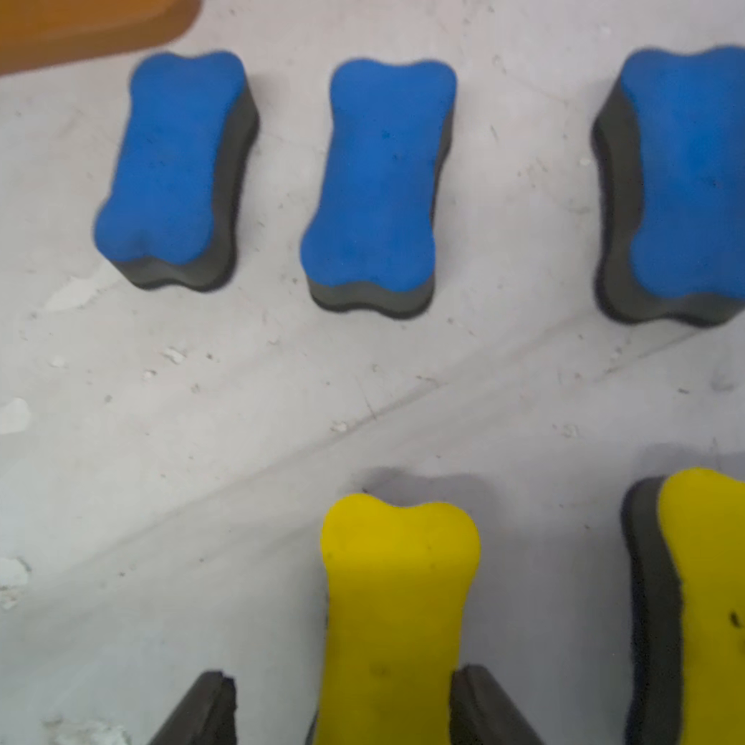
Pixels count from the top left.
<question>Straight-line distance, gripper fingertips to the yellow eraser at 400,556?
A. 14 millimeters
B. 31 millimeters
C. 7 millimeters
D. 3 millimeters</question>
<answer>B.</answer>
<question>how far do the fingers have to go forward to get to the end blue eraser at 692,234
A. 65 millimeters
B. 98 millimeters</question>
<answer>A.</answer>
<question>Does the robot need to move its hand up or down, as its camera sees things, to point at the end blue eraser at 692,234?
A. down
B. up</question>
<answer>B.</answer>
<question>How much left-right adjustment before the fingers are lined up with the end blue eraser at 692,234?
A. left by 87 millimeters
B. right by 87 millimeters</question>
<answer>B.</answer>
